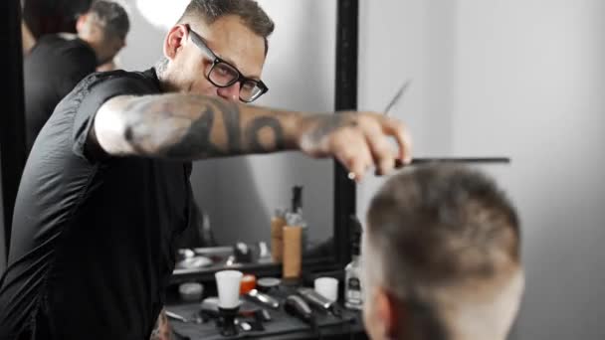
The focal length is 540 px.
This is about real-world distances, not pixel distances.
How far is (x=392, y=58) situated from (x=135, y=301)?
1249 millimetres

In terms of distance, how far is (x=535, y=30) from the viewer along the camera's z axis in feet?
5.73

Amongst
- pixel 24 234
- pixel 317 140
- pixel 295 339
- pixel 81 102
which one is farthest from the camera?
pixel 295 339

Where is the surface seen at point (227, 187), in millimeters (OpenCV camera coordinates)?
(-273, 63, 1975)

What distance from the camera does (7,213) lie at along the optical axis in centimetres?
166

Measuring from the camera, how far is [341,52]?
1984 mm

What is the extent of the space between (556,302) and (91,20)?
1747 mm

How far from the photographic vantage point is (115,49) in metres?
1.77

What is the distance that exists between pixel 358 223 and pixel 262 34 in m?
0.91

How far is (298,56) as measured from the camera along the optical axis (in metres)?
2.00

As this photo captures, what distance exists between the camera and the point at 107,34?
69.2 inches

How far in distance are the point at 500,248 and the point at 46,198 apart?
2.69 feet

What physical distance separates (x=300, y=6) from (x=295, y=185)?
2.16ft

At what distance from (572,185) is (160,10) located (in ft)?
4.69

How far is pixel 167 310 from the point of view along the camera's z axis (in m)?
1.72

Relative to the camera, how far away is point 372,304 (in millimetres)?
794

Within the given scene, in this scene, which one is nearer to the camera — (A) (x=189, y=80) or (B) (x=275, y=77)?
(A) (x=189, y=80)

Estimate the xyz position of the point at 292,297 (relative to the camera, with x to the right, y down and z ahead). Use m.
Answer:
(-0.03, 0.41, 1.74)

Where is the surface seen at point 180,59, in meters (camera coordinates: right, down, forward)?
(-0.27, -0.24, 1.19)

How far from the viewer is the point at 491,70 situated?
1878mm

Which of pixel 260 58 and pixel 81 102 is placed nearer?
pixel 81 102

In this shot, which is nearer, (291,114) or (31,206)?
(291,114)

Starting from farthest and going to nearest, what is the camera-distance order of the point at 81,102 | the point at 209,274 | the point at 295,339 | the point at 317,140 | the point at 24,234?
1. the point at 209,274
2. the point at 295,339
3. the point at 24,234
4. the point at 81,102
5. the point at 317,140
